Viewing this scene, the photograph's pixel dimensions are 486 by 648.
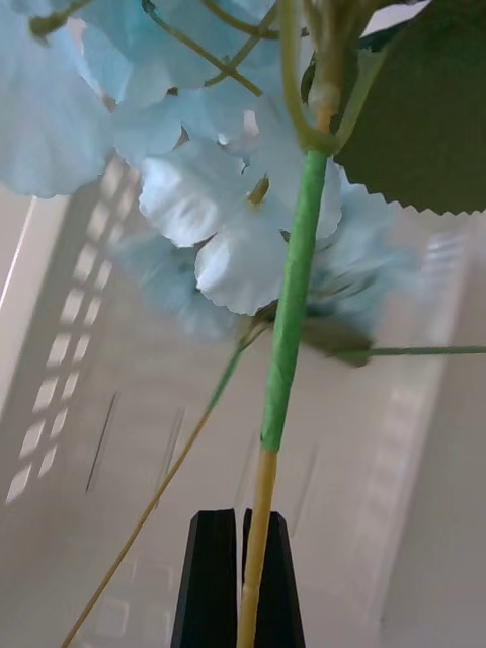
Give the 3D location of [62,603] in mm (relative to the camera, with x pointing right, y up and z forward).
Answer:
(-99, -156, 218)

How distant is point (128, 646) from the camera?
0.205 meters

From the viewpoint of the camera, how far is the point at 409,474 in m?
0.295

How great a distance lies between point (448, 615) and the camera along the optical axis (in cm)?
33.1

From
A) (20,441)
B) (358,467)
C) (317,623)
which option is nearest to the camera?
(20,441)

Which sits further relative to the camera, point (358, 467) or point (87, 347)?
point (358, 467)

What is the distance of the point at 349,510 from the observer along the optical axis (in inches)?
12.22

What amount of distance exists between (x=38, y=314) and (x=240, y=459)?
0.180 meters

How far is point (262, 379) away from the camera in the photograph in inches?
11.85

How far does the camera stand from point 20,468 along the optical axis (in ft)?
0.694

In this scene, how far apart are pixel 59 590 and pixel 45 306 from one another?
166mm

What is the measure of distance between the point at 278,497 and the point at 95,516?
13.4 centimetres

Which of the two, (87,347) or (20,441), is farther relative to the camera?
(87,347)

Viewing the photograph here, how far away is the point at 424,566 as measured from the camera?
0.329 meters

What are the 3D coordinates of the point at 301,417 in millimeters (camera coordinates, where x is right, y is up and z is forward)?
(46, -72, 306)

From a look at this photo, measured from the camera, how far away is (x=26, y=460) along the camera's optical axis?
217 mm

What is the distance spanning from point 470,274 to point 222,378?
23.1 cm

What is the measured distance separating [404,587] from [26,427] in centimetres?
32.0

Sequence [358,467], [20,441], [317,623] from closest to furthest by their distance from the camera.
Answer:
[20,441] → [317,623] → [358,467]

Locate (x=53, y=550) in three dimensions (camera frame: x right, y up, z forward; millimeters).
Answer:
(-121, -146, 254)

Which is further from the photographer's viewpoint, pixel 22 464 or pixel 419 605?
pixel 419 605

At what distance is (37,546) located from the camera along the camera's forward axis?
0.250m

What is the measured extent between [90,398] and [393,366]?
9.16 inches
